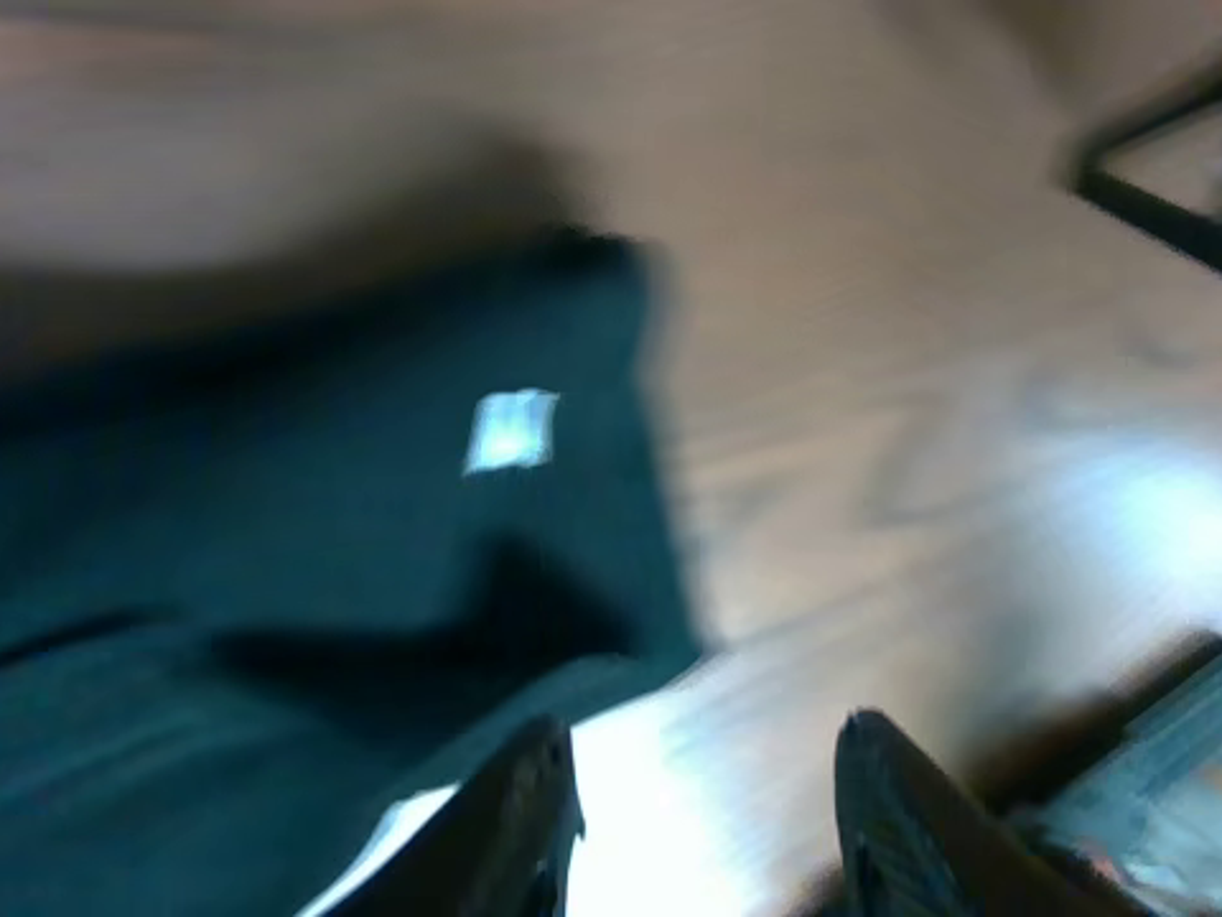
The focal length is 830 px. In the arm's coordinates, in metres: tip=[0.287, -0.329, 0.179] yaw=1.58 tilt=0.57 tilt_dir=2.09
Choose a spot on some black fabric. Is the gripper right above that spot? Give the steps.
Black fabric: at (238, 620)
Spot straight below the gripper: (406, 470)
Gap right in the picture ≈ -0.050 m
Gap up in the picture ≈ -0.042 m
Picture right, in the arm's axes = (cos(yaw), sin(yaw)) = (cos(1.58), sin(1.58)) = (-0.009, 1.000)
Picture up, in the arm's axes = (-sin(yaw), cos(yaw)) = (-1.000, -0.009)
Move = gap right × picture right + gap up × picture up = -0.050 × (-0.009, 1.000) + (-0.042) × (-1.000, -0.009) = (0.042, -0.050) m
Goal = tip + move = (0.287, -0.329) + (0.042, -0.050) = (0.329, -0.379) m
Distance to move = √(0.042² + (-0.050)²) = 0.065 m
Lined up (within 0.02 m)? 0.065 ≥ 0.02, so no
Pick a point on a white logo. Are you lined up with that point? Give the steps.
White logo: at (510, 444)
Spot straight below the gripper: (406, 470)
Gap right in the picture ≈ 0.032 m
Gap up in the picture ≈ 0.006 m
Picture right, in the arm's axes = (cos(yaw), sin(yaw)) = (cos(1.58), sin(1.58)) = (-0.009, 1.000)
Picture up, in the arm's axes = (-sin(yaw), cos(yaw)) = (-1.000, -0.009)
Move = gap right × picture right + gap up × picture up = 0.032 × (-0.009, 1.000) + 0.006 × (-1.000, -0.009) = (-0.006, 0.032) m
Goal = tip + move = (0.287, -0.329) + (-0.006, 0.032) = (0.281, -0.297) m
Distance to move = √((-0.006)² + 0.032²) = 0.033 m
Lined up (within 0.02 m)? 0.033 ≥ 0.02, so no
